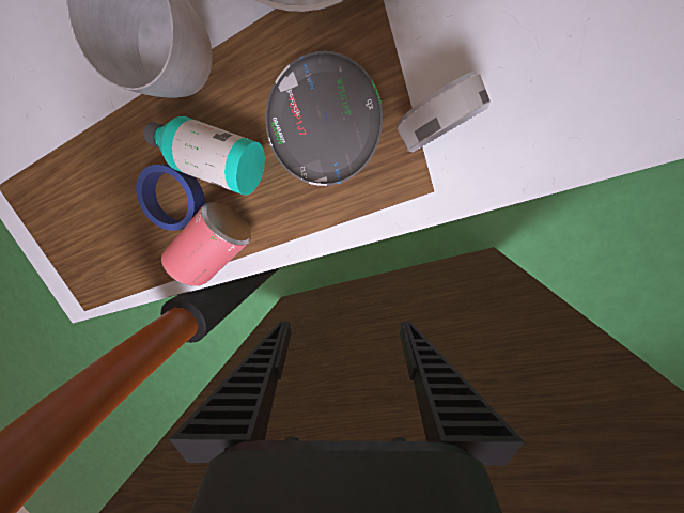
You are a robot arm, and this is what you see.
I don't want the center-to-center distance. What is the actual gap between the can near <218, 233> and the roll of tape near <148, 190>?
10 millimeters
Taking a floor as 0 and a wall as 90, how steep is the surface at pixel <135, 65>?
76°
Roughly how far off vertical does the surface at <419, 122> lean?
53°
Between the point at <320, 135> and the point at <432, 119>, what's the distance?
149 millimeters
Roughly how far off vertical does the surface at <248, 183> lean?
0°
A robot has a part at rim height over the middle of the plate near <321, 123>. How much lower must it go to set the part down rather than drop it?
12 millimeters
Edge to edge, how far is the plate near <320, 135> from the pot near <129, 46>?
84 millimeters
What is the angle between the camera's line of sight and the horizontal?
68°
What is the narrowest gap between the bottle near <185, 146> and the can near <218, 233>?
26 millimeters
